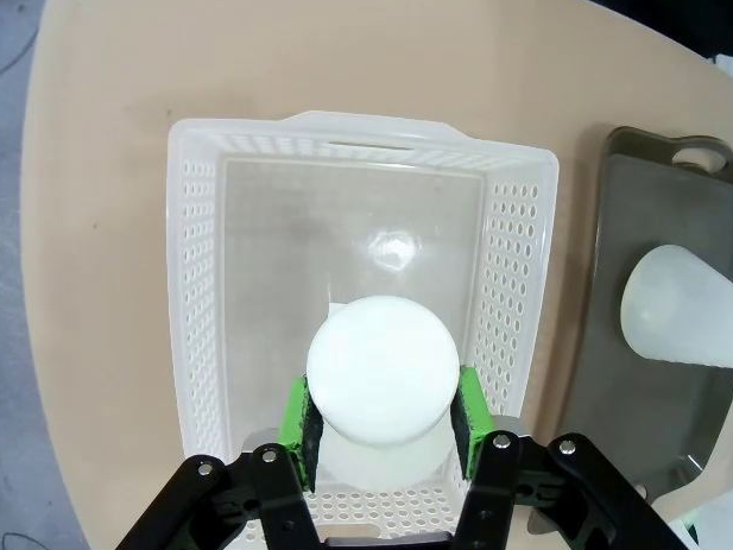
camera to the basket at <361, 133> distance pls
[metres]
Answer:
0.209 metres.
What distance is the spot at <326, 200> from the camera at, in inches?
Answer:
11.2 inches.
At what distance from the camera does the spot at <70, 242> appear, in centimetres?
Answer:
26.4 centimetres.
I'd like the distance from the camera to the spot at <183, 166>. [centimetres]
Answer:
20.7 centimetres.
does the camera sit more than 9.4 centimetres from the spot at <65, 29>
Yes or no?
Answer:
Yes.
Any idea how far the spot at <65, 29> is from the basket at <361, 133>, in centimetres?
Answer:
25.3 centimetres.
